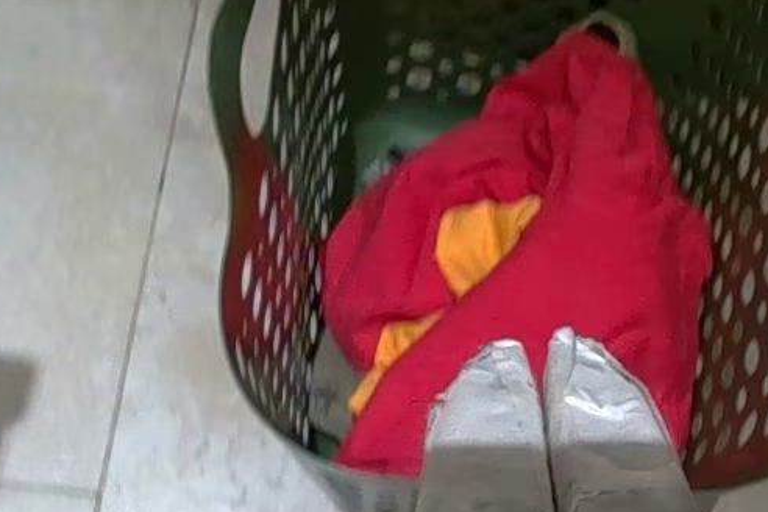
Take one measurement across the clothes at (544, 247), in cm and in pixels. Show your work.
Actual size: about 25.2 cm
Endpoints: (325, 267), (709, 233)
Size in pixels = sqrt((709 - 325)^2 + (267 - 233)^2) = 386 px
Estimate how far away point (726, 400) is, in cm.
56.9
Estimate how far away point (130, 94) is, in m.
0.80
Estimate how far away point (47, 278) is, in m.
0.75
